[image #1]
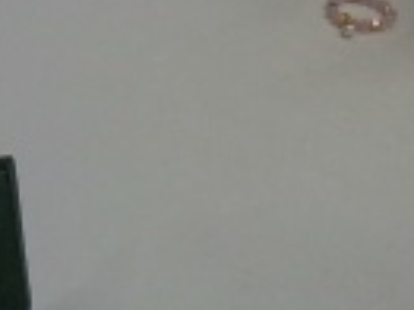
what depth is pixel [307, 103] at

22.3 centimeters

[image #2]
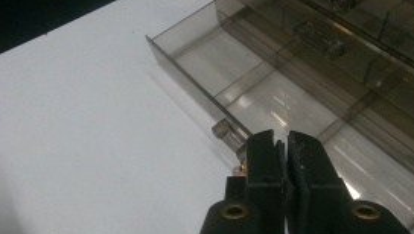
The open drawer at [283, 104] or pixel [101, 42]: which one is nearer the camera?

The open drawer at [283, 104]

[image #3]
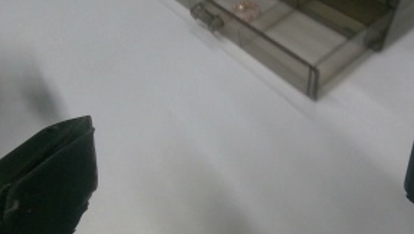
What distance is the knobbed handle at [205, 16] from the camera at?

26.4 centimeters

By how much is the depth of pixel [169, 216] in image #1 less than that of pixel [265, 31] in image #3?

7.9 centimeters

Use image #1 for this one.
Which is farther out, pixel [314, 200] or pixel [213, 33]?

Pixel [213, 33]

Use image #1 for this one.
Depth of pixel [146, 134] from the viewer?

21.1 centimeters

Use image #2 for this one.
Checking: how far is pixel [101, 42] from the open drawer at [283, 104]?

18.1 centimeters

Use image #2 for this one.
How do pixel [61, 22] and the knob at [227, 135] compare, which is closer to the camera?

The knob at [227, 135]

